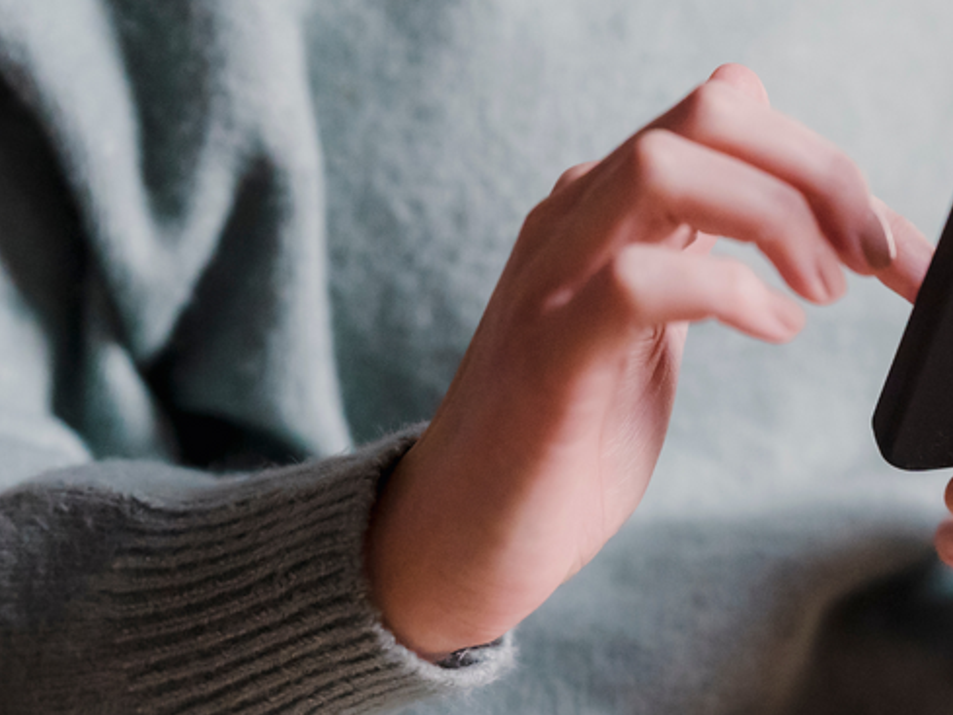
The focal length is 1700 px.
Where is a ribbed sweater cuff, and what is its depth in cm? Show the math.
Location: (267, 622)
Endpoints: (135, 708), (418, 435)
Span in pixels = √((418 - 135)² + (708 - 435)²) = 393 px
True span ≈ 10.3 cm
Depth = focal length · true span / span in pixels = 1700 · 10.3 / 393 = 44.6 cm
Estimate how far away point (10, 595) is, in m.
0.464
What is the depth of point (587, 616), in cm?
57.2
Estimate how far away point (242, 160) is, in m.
0.538
